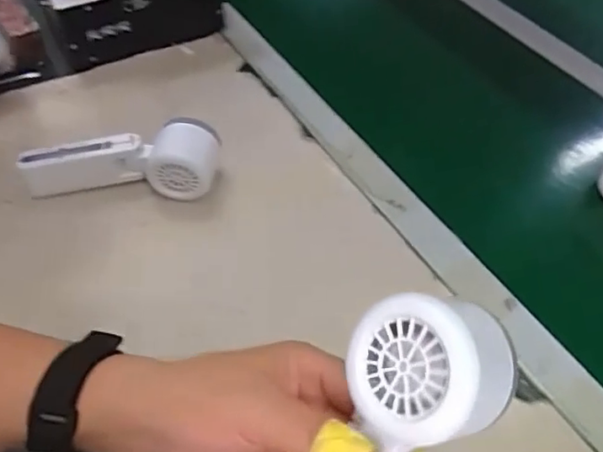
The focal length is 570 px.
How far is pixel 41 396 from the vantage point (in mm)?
295

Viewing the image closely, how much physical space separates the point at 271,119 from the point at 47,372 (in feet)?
1.132

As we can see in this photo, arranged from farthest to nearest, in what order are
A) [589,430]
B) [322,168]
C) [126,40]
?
[126,40] → [322,168] → [589,430]

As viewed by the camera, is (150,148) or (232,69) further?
(232,69)

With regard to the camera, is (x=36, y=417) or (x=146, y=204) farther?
(x=146, y=204)

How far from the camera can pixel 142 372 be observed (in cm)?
28.9

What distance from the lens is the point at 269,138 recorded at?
56.4cm

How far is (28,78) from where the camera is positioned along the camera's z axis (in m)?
0.592

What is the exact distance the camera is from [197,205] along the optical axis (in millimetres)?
518

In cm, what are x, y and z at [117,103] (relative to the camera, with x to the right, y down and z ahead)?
(-19.2, -13.0, 60.1)

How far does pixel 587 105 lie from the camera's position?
730mm

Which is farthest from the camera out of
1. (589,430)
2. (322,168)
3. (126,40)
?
(126,40)

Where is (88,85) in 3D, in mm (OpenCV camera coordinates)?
(-225, -150, 608)

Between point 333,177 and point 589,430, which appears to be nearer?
point 589,430

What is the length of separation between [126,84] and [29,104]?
0.318 feet

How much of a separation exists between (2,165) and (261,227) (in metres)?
0.236

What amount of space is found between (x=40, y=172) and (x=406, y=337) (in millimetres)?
396

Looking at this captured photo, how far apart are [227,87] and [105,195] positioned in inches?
7.09

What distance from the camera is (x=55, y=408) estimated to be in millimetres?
290

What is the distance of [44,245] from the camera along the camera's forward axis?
1.675 feet

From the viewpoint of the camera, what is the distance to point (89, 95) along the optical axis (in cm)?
60.4

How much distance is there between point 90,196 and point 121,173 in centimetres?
3.4

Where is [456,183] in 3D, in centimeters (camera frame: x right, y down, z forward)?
(25.2, -7.1, 91.9)
